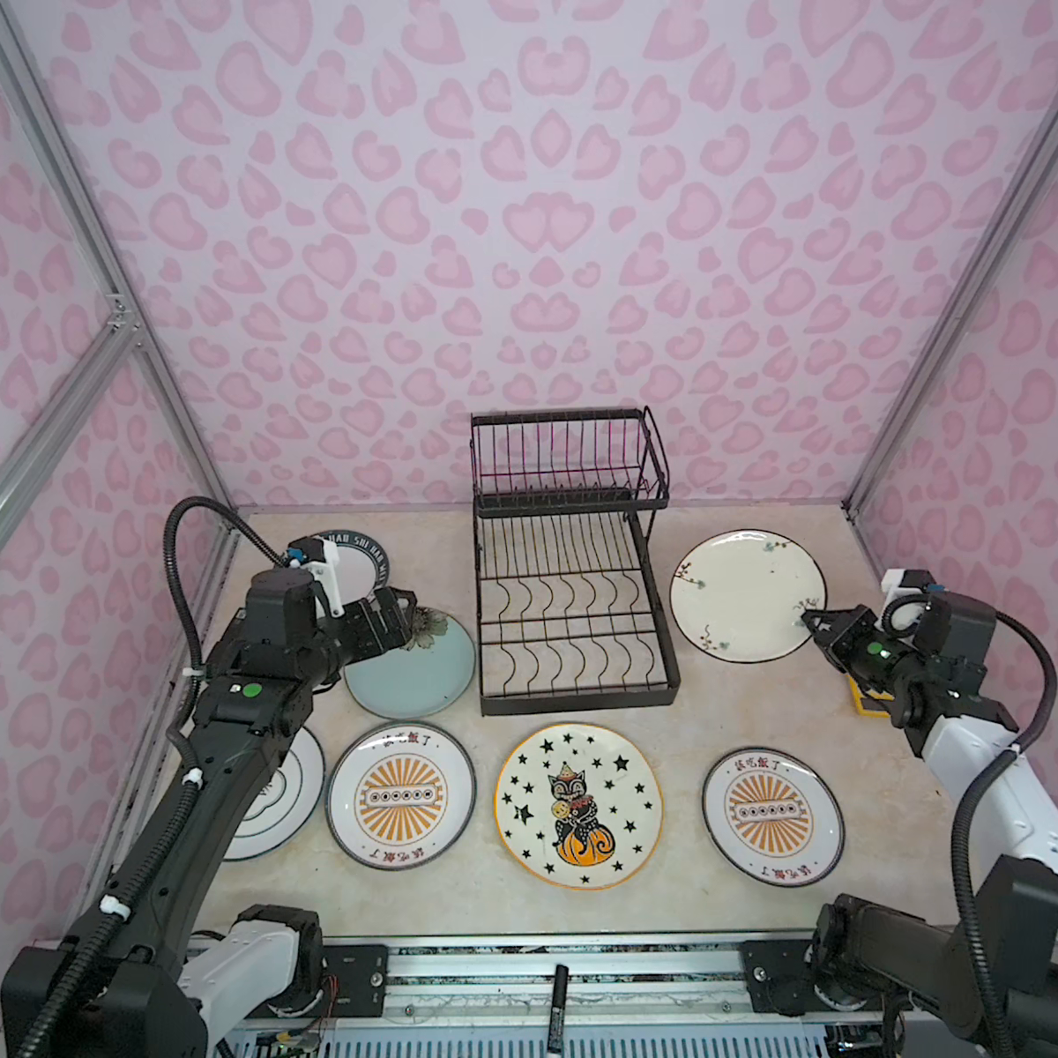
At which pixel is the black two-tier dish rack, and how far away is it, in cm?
(573, 610), 106.3 cm
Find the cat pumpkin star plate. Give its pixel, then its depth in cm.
(578, 806), 87.3 cm
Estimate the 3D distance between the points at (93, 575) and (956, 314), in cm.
127.0
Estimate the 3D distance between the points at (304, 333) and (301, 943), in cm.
81.1
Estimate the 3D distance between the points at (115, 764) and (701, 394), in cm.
105.8
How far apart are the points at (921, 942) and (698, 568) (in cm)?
50.3
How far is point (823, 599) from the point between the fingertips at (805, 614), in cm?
3.1
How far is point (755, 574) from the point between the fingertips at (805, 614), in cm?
9.4
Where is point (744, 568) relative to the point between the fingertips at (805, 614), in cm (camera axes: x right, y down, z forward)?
-5.1, -6.0, 7.7
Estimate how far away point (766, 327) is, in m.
0.999
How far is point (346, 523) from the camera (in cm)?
122.3
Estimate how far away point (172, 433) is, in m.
1.087
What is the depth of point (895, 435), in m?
1.116
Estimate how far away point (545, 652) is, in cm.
102.0
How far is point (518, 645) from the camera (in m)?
1.023
